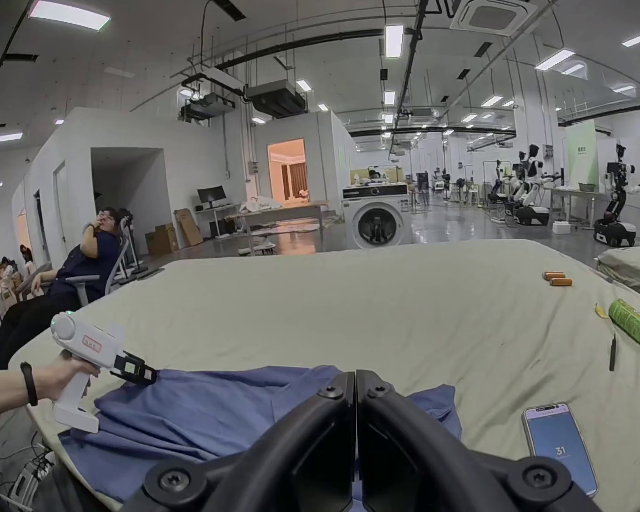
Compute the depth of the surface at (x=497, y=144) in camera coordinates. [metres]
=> 6.607
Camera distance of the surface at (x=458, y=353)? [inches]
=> 15.2
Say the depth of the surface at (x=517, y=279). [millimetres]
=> 606
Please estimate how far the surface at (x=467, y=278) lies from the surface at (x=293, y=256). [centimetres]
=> 77.4
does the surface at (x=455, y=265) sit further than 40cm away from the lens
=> yes
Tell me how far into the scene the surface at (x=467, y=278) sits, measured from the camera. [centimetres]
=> 68.5
